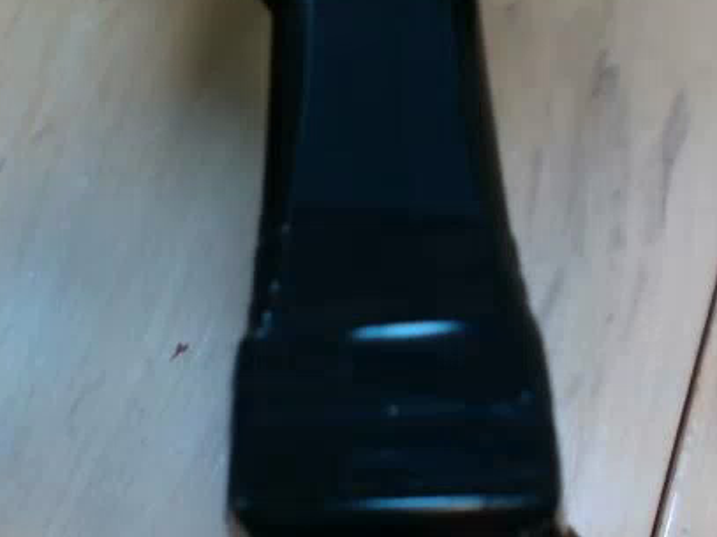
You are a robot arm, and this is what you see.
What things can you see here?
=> A glossy dark object, a pale wooden surface
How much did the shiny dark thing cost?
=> I can't tell its price from the photo.
Figure out whether the point located at (x=2, y=157) or the point located at (x=377, y=157) is nearer the camera. Answer in JSON.
=> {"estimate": "point located at (x=377, y=157)"}
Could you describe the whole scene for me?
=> A glossy, nearly black object runs down the middle of a blurry view, widening towards the bottom and catching a couple of bright reflections. Behind it is a pale wooden surface with faint grey streaks, a small reddish mark on the left and a dark seam at the lower right.
